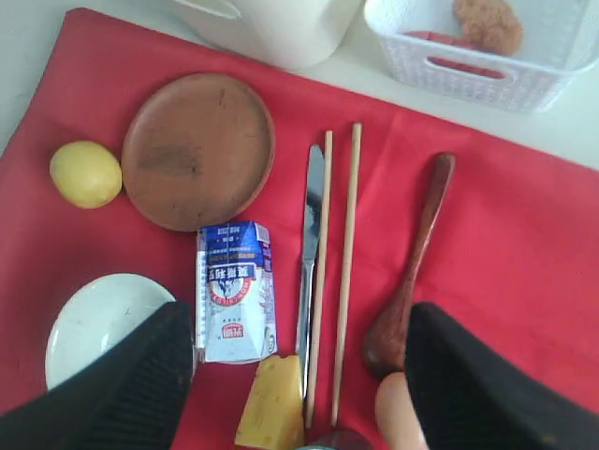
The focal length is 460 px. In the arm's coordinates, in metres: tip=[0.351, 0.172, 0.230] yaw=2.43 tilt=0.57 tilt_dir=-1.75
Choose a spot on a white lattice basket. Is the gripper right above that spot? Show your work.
White lattice basket: pixel (560, 44)
Where the gripper would land: (393, 291)
Error right in the picture ≈ 0.127 m
Error up in the picture ≈ 0.190 m
Picture right, in the arm's axes = (cos(yaw), sin(yaw)) = (cos(2.43), sin(2.43)) = (-0.757, 0.653)
Picture up, in the arm's axes = (-sin(yaw), cos(yaw)) = (-0.653, -0.757)
Move = error right * picture right + error up * picture up = 0.127 * (-0.757, 0.653) + 0.190 * (-0.653, -0.757) = (-0.220, -0.061) m
Target = tip + move = (0.351, 0.172) + (-0.220, -0.061) = (0.131, 0.111) m
Distance to move = sqrt((-0.220)^2 + (-0.061)^2) = 0.228 m
Lined up (within 0.02 m)? 0.228 >= 0.02, so no
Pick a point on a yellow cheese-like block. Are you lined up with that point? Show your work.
Yellow cheese-like block: pixel (271, 426)
Where the gripper would land: (393, 291)
Error right in the picture ≈ -0.079 m
Error up in the picture ≈ -0.091 m
Picture right, in the arm's axes = (cos(yaw), sin(yaw)) = (cos(2.43), sin(2.43)) = (-0.757, 0.653)
Picture up, in the arm's axes = (-sin(yaw), cos(yaw)) = (-0.653, -0.757)
Move = error right * picture right + error up * picture up = -0.079 * (-0.757, 0.653) + (-0.091) * (-0.653, -0.757) = (0.119, 0.017) m
Target = tip + move = (0.351, 0.172) + (0.119, 0.017) = (0.470, 0.189) m
Distance to move = sqrt(0.119^2 + 0.017^2) = 0.120 m
Lined up (within 0.02 m)? 0.120 >= 0.02, so no
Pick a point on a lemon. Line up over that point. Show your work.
Lemon: pixel (86, 173)
Where the gripper would land: (393, 291)
Error right in the picture ≈ -0.256 m
Error up in the picture ≈ 0.095 m
Picture right, in the arm's axes = (cos(yaw), sin(yaw)) = (cos(2.43), sin(2.43)) = (-0.757, 0.653)
Picture up, in the arm's axes = (-sin(yaw), cos(yaw)) = (-0.653, -0.757)
Move = error right * picture right + error up * picture up = -0.256 * (-0.757, 0.653) + 0.095 * (-0.653, -0.757) = (0.132, -0.239) m
Target = tip + move = (0.351, 0.172) + (0.132, -0.239) = (0.483, -0.067) m
Distance to move = sqrt(0.132^2 + (-0.239)^2) = 0.273 m
Lined up already (within 0.02 m)? 0.273 >= 0.02, so no
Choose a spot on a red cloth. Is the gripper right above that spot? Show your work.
Red cloth: pixel (510, 266)
Where the gripper would land: (393, 291)
Error right in the picture ≈ 0.083 m
Error up in the picture ≈ 0.020 m
Picture right, in the arm's axes = (cos(yaw), sin(yaw)) = (cos(2.43), sin(2.43)) = (-0.757, 0.653)
Picture up, in the arm's axes = (-sin(yaw), cos(yaw)) = (-0.653, -0.757)
Move = error right * picture right + error up * picture up = 0.083 * (-0.757, 0.653) + 0.020 * (-0.653, -0.757) = (-0.076, 0.039) m
Target = tip + move = (0.351, 0.172) + (-0.076, 0.039) = (0.275, 0.211) m
Distance to move = sqrt((-0.076)^2 + 0.039^2) = 0.085 m
Lined up (within 0.02 m)? 0.085 >= 0.02, so no
